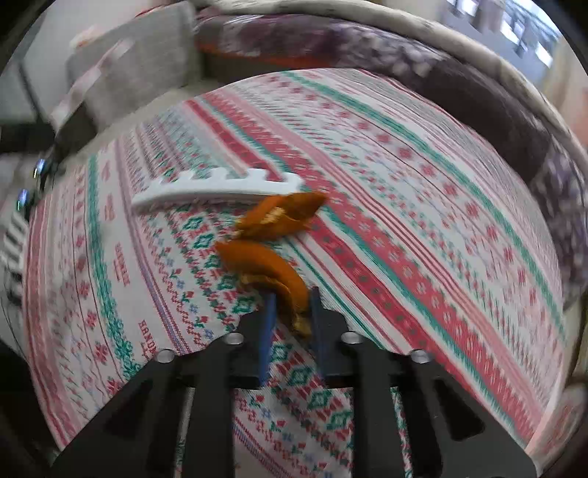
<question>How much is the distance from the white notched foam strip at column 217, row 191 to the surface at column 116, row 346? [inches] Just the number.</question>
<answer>5.3</answer>
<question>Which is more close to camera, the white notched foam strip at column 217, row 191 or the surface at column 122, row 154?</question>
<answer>white notched foam strip at column 217, row 191</answer>
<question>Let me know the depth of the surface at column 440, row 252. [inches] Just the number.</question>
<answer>5.7</answer>
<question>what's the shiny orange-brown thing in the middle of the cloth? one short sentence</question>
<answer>it's a curved, wrinkled orange-brown piece that looks like dried food or a peel, but i can't tell exactly.</answer>
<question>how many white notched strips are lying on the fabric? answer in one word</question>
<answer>one</answer>
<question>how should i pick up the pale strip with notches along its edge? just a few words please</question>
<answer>gently, across its narrow width</answer>
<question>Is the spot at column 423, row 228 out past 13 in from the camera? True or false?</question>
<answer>False</answer>
